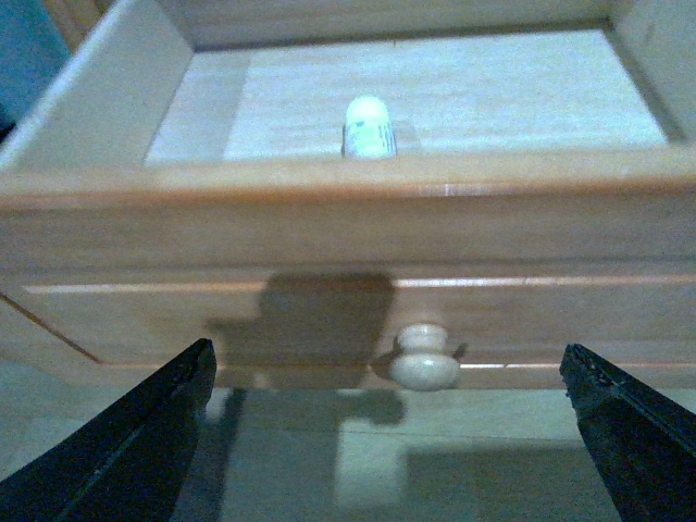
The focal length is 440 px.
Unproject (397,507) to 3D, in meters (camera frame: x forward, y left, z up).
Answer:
(0.441, -0.051, -0.246)

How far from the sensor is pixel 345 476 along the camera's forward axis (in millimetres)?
465

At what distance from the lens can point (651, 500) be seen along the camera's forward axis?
0.075 meters

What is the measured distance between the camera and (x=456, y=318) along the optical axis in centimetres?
15.0

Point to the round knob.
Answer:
[425,357]

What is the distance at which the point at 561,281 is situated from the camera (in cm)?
12.9

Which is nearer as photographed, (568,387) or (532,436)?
(568,387)

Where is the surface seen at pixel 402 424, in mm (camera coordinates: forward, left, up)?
(497, -63, -181)

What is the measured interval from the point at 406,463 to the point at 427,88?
37.5cm

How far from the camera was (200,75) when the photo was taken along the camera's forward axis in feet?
1.109

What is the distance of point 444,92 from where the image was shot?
309 mm

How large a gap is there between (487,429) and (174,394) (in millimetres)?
474

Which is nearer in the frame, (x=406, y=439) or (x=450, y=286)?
(x=450, y=286)

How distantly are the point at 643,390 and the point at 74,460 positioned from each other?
0.321ft

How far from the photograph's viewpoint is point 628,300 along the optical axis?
137 mm

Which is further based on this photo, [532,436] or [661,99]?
[532,436]

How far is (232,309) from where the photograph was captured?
151 millimetres

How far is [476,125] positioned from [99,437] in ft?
0.928
